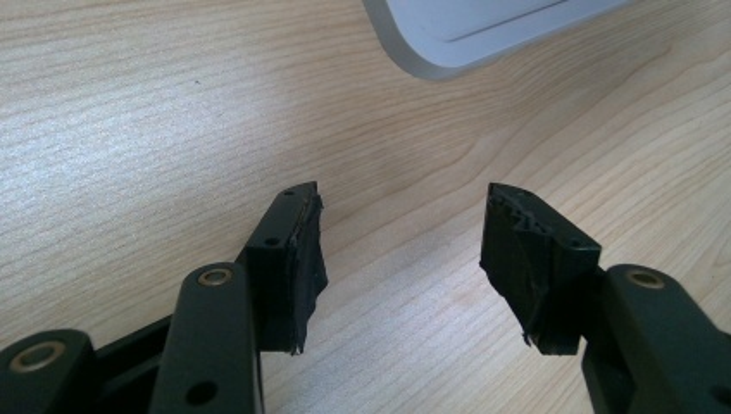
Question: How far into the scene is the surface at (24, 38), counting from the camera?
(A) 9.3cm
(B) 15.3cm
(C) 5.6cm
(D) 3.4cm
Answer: (A)

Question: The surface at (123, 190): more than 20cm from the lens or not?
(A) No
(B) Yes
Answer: (A)

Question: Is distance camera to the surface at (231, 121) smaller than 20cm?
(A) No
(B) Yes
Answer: (B)

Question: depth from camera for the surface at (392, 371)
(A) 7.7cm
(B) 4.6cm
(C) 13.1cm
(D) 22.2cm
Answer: (C)

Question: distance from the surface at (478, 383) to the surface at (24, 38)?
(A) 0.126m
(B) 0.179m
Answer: (B)

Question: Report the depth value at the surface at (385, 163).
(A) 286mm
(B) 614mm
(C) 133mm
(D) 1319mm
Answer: (C)

